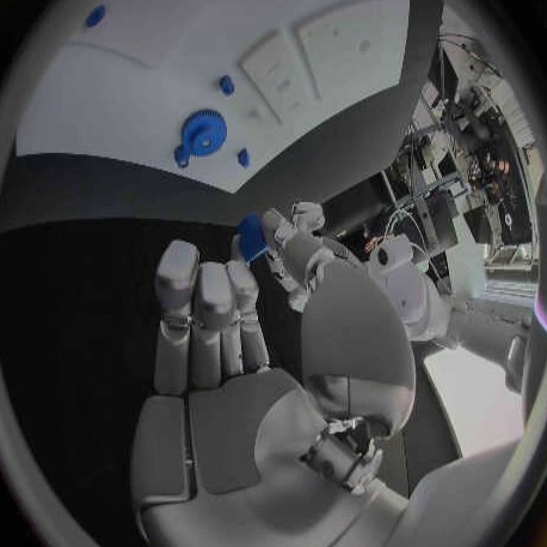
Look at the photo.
### How far is point column 278, row 151 from where the picture was taken? Tell me briefly.
Roughly 279 mm from the viewpoint.

### Given point column 342, row 219 and point column 330, row 146, return the one farther from the camera. Tell me briefly.
Point column 342, row 219 is farther.

### how far is it point column 342, row 219 to point column 299, row 178
Tell me briefly.
My estimate is 1138 mm.

### what is distance of point column 299, row 178 to the camera
Tell me briefly.
The depth is 422 mm.

### I need to know: is point column 146, row 186 over 160 mm from the camera?
yes

### Please tell me the depth of point column 146, row 210 as seen from the camera. Tell me briefly.
Its depth is about 254 mm.

### How far from the camera would you say point column 343, row 117 is? Tell me briefly.
Roughly 239 mm from the viewpoint.

